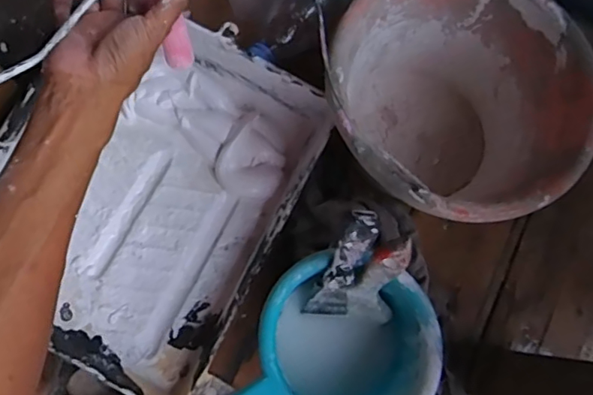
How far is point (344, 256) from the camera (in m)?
0.43
